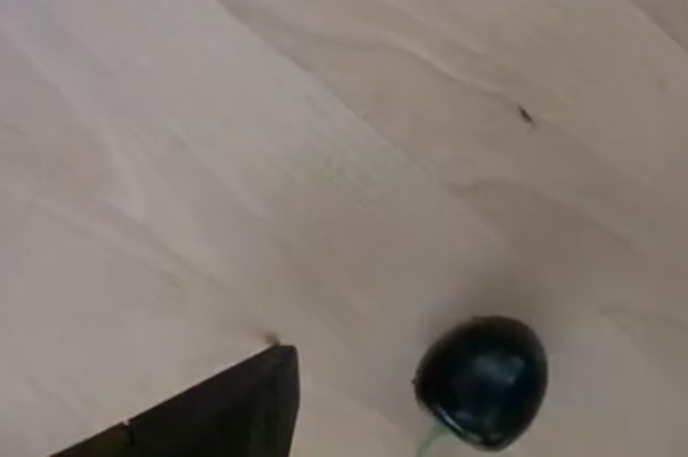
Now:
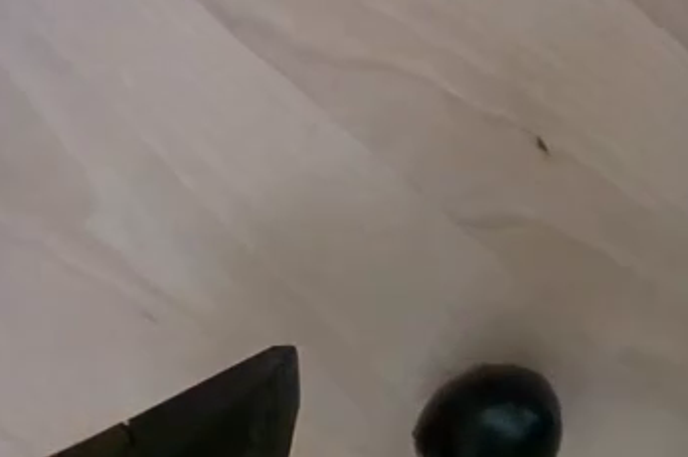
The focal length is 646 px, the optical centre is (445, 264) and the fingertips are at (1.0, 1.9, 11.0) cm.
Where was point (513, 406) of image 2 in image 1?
[502, 353]
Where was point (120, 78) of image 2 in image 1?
[135, 63]
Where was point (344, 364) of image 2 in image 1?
[350, 324]
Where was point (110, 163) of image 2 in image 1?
[130, 143]
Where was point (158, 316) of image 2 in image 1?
[181, 283]
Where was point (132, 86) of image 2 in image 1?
[146, 70]
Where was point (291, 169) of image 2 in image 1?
[298, 145]
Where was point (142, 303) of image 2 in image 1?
[166, 270]
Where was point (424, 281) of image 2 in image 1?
[421, 243]
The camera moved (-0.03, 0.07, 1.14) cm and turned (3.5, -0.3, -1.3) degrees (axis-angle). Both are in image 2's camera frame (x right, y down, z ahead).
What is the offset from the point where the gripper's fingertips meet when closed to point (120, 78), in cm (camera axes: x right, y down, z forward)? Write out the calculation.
In image 1: (135, 63)
Lens distortion: small
Without the rotation = (135, 63) rotated by (-3.5, 0.3, 1.3) degrees = (149, 99)
Parallax in x = 149 - 120 = 29 px
Pixels from centre = 149 - 445 = -296 px
Depth = (focal length × move right - pixels from centre × move ahead) / parallax = (646 × (-0.03) - (-296) × 1.14) / 29 = (-19.38 - (-337.44)) / 29 = 318.06 / 29 = 11.0 cm
Right of the camera = (x - centre x) × depth / focal length = (120 - 445) × 11.0 / 646 = -5.5 cm
Down from the camera = (y - centre y) × depth / focal length = (78 - 264) × 11.0 / 646 = -3.2 cm
Offset = (right, down, depth) - fingertips = (-5.5, -3.2, 11.0) - (1.0, 1.9, 11.0) = (-6.5, -5.1, 0.0) cm
Is that point where the fingertips would close? no
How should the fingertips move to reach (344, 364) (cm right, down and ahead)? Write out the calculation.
In image 1: (350, 324)
Lens distortion: small
Without the rotation = (350, 324) rotated by (-3.5, 0.3, 1.3) degrees = (351, 362)
Parallax in x = 351 - 344 = 7 px, too small to triangulate
Estimated depth ≈ 12.1 cm
Right of the camera = (x - centre x) × depth / focal length = (344 - 445) × 12.1 / 646 = -1.9 cm
Down from the camera = (y - centre y) × depth / focal length = (364 - 264) × 12.1 / 646 = 1.9 cm
Offset = (right, down, depth) - fingertips = (-1.9, 1.9, 12.1) - (1.0, 1.9, 11.0) = (-2.9, 0.0, 1.1) cm
Is that point where the fingertips would close? maybe
